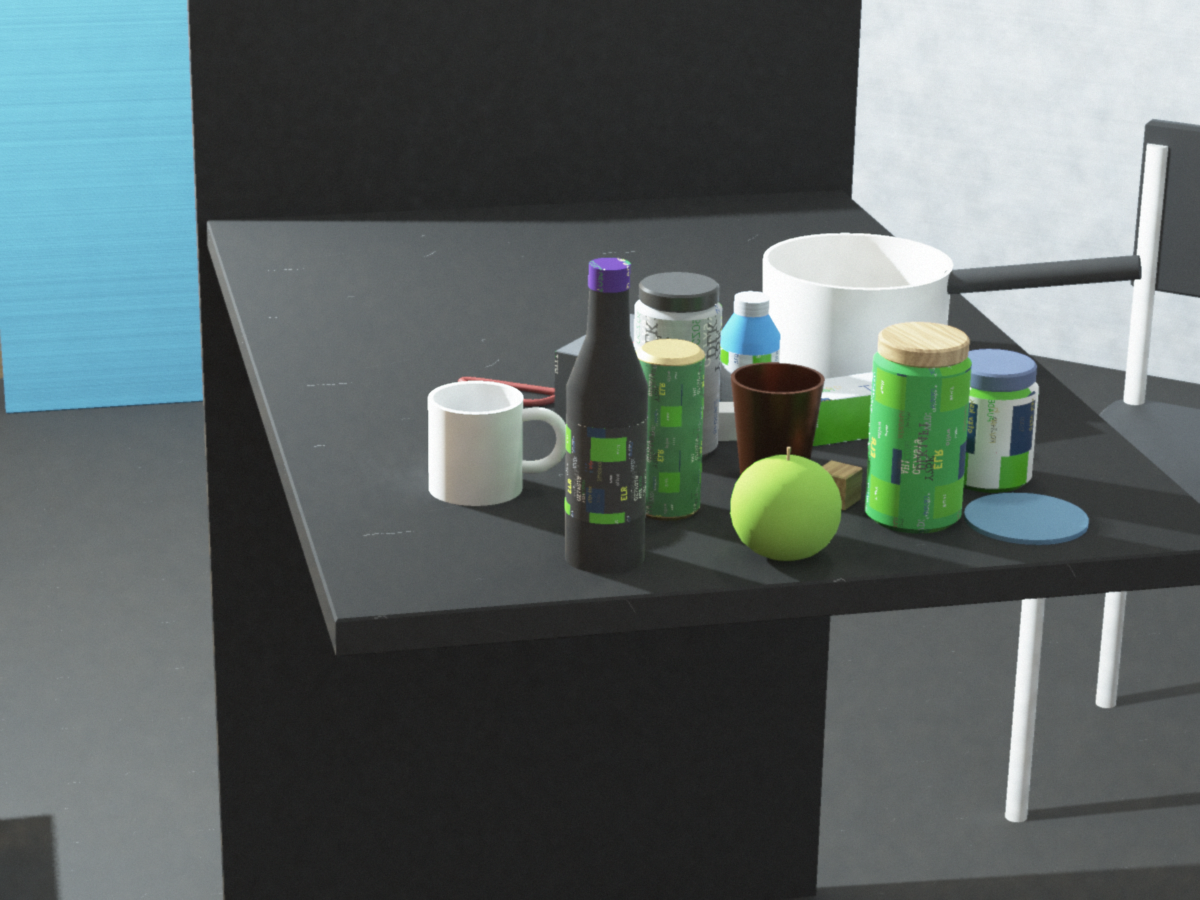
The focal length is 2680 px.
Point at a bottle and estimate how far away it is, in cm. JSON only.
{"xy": [606, 433], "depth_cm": 194.7}
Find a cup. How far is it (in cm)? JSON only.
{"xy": [775, 410], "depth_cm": 210.5}
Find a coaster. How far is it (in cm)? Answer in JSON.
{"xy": [1026, 518], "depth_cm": 209.0}
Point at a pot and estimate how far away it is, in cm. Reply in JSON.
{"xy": [858, 315], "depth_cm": 234.3}
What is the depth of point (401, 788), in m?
3.130
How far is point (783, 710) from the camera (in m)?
3.208
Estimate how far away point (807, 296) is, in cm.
235.3
